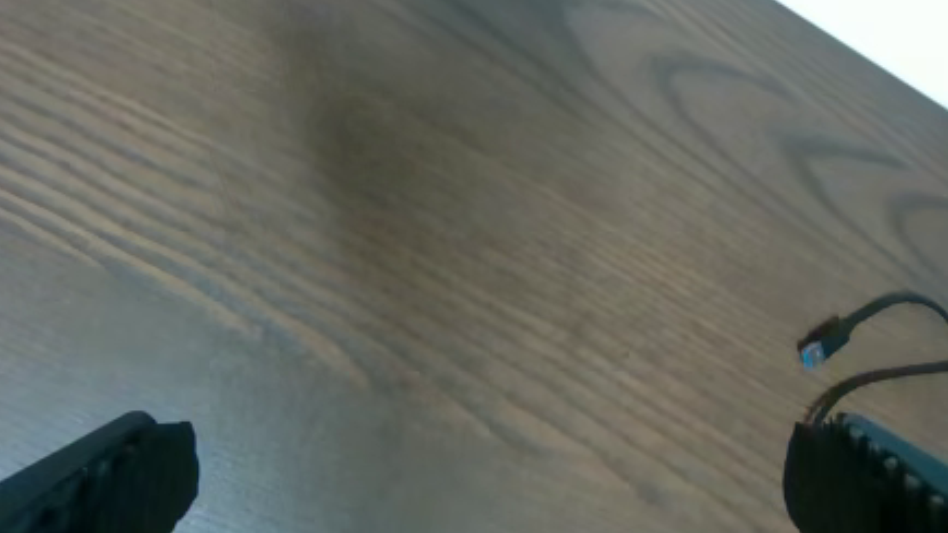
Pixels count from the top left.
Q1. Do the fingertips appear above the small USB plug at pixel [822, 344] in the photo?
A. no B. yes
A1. A.

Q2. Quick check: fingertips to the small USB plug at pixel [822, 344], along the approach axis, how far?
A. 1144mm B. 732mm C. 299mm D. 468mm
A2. C.

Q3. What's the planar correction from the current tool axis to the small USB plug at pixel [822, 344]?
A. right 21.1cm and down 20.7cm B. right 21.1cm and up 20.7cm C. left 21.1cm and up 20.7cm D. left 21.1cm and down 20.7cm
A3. A.

